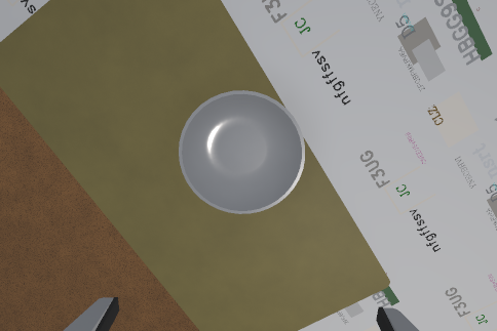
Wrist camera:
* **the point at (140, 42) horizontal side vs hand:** left
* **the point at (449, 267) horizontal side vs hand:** right
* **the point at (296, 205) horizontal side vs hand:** right
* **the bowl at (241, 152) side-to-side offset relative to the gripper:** left: 9 millimetres
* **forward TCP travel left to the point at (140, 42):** 246 millimetres
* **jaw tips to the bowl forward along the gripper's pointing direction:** 238 millimetres
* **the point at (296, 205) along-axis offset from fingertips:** 240 millimetres
